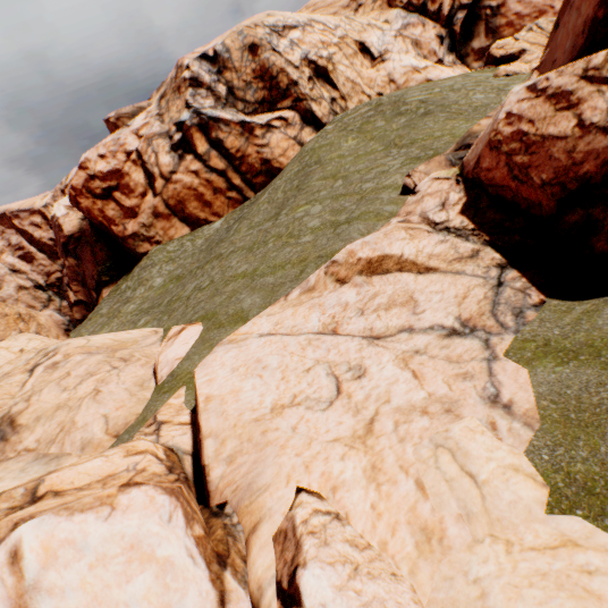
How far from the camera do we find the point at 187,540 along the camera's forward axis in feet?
16.1

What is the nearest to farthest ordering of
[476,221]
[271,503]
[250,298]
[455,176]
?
1. [271,503]
2. [476,221]
3. [455,176]
4. [250,298]

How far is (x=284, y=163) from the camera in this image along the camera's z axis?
33491 millimetres

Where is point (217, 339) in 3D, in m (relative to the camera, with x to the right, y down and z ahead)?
(-3.03, 1.26, 13.04)

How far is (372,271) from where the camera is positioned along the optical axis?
1034 centimetres

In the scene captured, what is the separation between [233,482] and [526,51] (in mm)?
43564

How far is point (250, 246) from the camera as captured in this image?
20952 mm

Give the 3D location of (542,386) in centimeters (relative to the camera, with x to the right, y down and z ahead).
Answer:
(454, 156, 664)

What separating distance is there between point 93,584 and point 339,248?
11.4 metres

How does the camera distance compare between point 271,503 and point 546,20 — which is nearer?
point 271,503

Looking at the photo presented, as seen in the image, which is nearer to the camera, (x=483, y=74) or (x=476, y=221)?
(x=476, y=221)

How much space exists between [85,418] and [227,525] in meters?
8.52

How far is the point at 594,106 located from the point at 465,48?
4748 centimetres

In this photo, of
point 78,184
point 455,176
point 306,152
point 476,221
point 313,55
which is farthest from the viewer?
point 78,184

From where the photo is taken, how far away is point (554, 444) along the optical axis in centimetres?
572

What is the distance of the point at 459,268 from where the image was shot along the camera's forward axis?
9.52 meters

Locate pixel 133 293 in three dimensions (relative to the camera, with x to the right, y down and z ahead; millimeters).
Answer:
(-14619, -939, 32205)

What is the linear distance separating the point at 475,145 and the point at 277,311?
26.1 feet

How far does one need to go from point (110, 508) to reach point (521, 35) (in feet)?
154

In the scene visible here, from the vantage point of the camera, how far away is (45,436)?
1205cm

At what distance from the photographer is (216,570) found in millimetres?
4972

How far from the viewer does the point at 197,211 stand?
35.1 meters

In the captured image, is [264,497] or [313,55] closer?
[264,497]
